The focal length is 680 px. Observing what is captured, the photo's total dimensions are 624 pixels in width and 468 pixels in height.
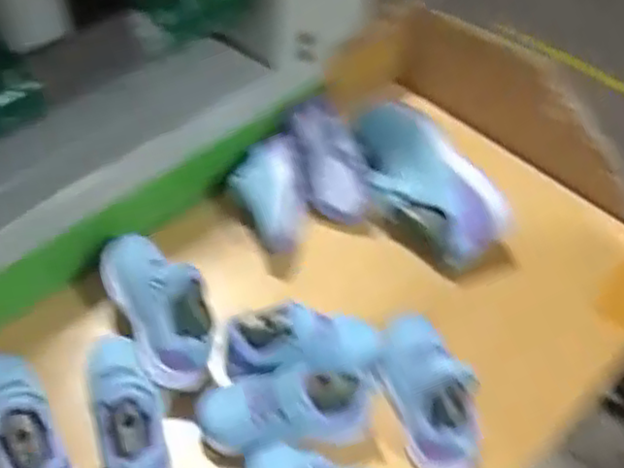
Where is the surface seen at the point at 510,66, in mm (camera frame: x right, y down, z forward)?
(263, -223, 927)

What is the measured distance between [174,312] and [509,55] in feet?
1.843

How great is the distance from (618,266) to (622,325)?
0.226 ft

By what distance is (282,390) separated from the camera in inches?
25.60

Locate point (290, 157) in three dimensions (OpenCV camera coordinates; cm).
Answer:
(-2.6, -9.0, 80.4)

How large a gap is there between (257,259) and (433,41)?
375 millimetres

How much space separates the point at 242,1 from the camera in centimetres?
75.7

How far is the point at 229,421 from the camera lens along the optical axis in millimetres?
651

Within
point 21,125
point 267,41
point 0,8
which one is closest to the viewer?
point 21,125

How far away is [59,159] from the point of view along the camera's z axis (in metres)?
0.689

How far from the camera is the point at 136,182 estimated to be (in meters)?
0.721

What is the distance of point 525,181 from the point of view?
88.3 cm

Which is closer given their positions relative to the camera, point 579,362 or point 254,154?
point 579,362

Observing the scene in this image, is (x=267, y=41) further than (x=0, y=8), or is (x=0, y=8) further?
(x=267, y=41)

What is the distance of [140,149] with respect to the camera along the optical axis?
0.732 metres

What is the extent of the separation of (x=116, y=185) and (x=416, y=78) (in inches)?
18.45

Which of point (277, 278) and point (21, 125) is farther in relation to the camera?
point (277, 278)

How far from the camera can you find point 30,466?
55.6cm

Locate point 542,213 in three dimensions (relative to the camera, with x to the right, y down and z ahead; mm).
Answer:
(277, -25, 844)

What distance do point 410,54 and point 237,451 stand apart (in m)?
0.570

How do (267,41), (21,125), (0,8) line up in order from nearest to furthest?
(21,125), (0,8), (267,41)

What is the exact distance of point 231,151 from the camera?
0.830 metres

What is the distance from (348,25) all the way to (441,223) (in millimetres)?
260
